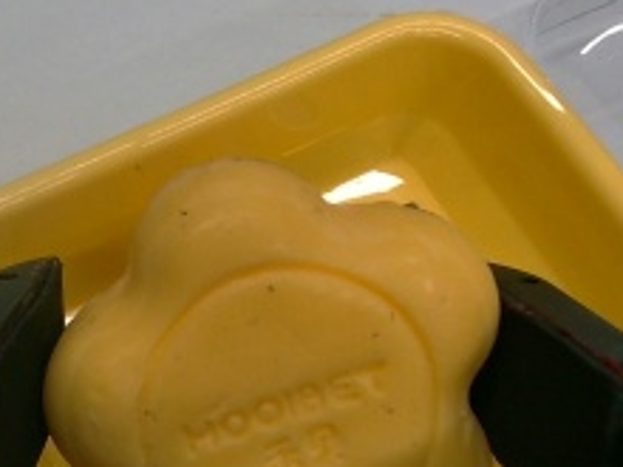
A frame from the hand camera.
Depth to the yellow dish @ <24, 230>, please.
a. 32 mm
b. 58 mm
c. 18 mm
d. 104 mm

d.

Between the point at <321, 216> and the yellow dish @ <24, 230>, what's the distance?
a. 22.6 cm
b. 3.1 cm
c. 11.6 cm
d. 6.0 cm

d.

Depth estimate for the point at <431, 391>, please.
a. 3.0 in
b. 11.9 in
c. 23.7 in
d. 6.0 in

a.

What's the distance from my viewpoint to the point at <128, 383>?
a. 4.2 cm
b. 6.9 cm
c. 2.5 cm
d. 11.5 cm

b.

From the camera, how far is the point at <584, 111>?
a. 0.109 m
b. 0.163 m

b.

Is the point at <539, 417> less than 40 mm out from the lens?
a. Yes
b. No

b.

